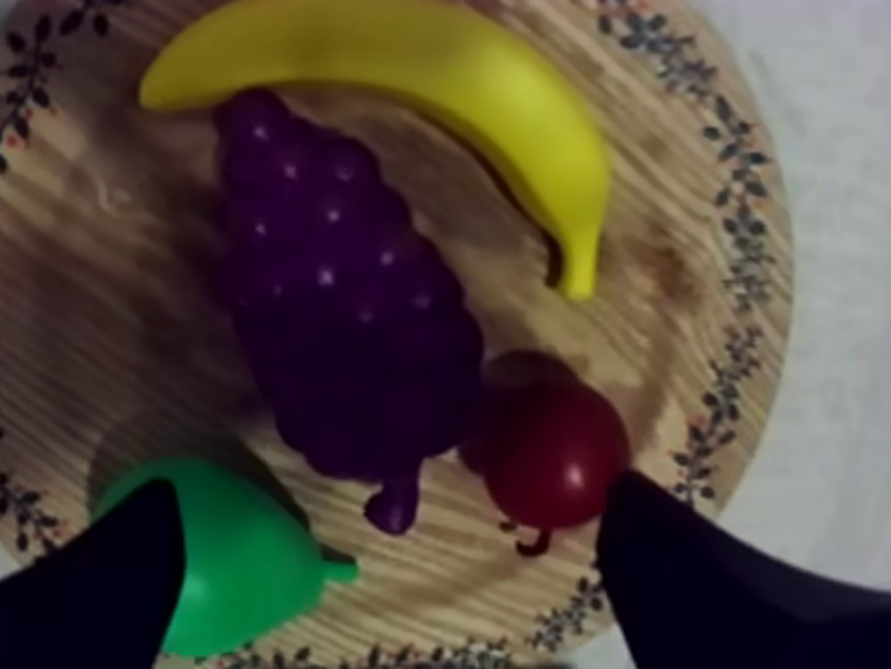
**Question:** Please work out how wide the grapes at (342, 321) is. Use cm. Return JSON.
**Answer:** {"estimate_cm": 6.1}

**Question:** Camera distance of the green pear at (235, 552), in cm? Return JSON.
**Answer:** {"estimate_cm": 19.1}

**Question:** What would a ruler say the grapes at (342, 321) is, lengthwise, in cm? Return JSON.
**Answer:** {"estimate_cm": 11.7}

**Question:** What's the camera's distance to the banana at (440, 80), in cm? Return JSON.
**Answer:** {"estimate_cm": 17.9}

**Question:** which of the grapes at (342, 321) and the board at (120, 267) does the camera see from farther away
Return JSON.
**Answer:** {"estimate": "board"}

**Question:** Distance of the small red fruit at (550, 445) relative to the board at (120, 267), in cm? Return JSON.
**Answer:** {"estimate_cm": 15.1}

